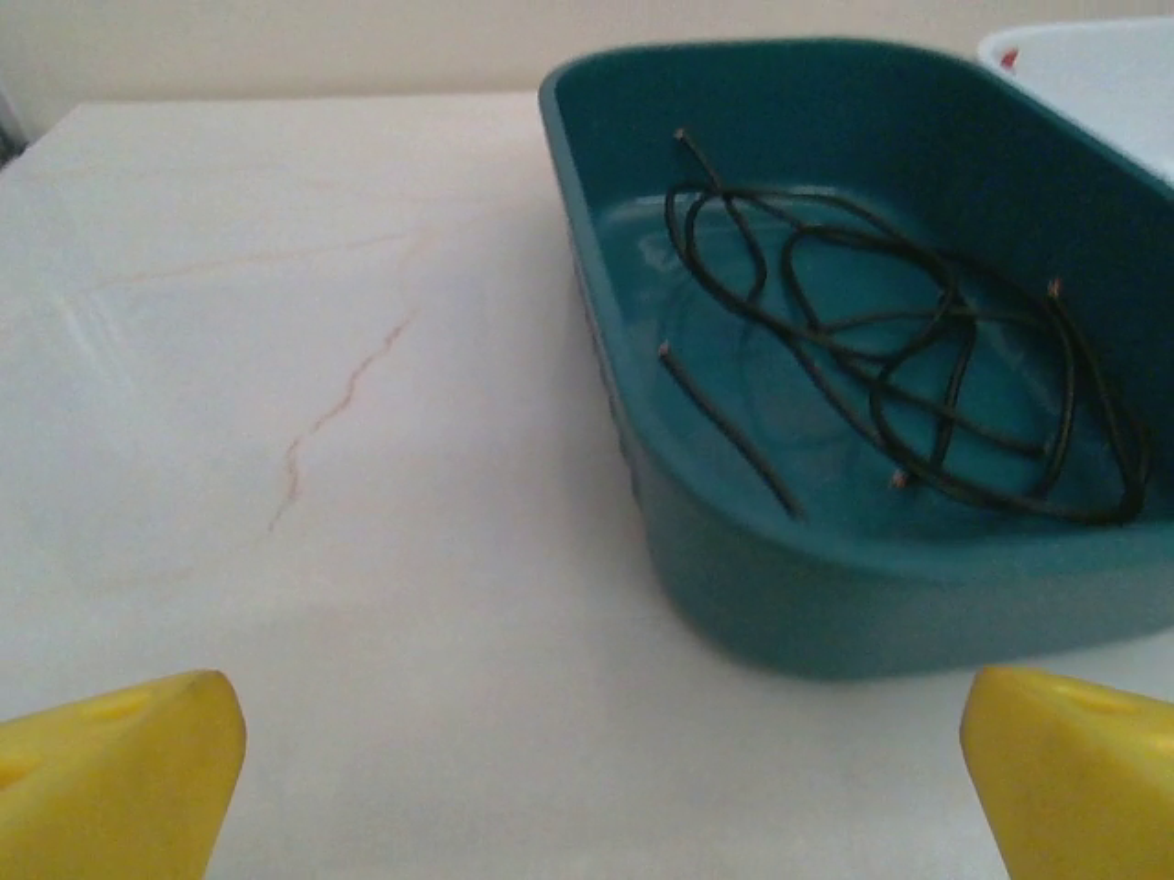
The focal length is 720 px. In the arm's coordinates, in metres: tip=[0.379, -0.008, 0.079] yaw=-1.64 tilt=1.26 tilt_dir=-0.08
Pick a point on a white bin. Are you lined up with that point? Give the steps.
White bin: at (1101, 74)
Spot straight below the gripper: (594, 862)
Gap right in the image ≈ 0.219 m
Gap up in the image ≈ 0.288 m
Image right, in the arm's axes = (cos(yaw), sin(yaw)) = (cos(-1.64), sin(-1.64)) = (-0.069, -0.998)
Image up, in the arm's axes = (-sin(yaw), cos(yaw)) = (0.998, -0.069)
Move = gap right × image right + gap up × image up = 0.219 × (-0.069, -0.998) + 0.288 × (0.998, -0.069) = (0.272, -0.238) m
Target = tip + move = (0.379, -0.008) + (0.272, -0.238) = (0.651, -0.246) m
Length of the move = √(0.272² + (-0.238)²) = 0.361 m
Lined up (within 0.02 m)? 0.361 ≥ 0.02, so no
